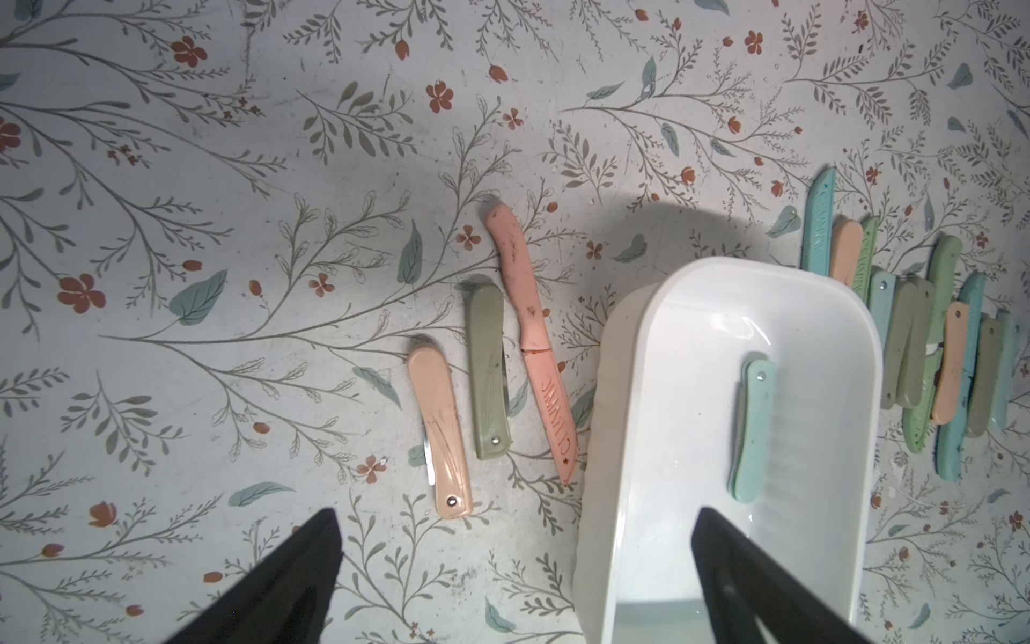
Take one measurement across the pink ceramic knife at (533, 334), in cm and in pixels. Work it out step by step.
Real span: about 16.7 cm
Endpoints: (497, 205), (573, 473)
Apparent span = sqrt((573 - 497)^2 + (473 - 205)^2) = 279 px
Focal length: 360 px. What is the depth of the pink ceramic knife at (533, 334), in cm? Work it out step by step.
Depth = focal length * real span / apparent span = 360 * 16.7 / 279 = 21.5 cm
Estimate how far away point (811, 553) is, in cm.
23.1
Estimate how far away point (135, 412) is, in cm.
18.6
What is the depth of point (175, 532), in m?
0.19
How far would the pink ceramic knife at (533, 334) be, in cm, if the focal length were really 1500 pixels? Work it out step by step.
Depth = focal length * real span / apparent span = 1500 * 16.7 / 279 = 89.8 cm
